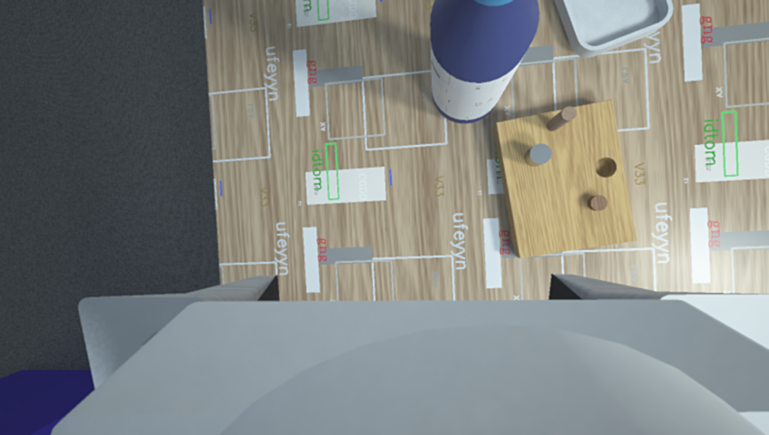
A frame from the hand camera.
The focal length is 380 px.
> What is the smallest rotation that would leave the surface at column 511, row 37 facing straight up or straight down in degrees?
about 67 deg
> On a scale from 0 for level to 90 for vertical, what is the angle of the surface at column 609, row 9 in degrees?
about 0 deg
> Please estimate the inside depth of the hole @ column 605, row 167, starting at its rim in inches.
about 0.4 inches
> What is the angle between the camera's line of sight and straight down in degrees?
about 8 deg
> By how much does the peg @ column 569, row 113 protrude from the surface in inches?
about 1.5 inches
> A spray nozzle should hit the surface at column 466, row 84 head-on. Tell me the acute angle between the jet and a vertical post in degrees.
about 90 deg
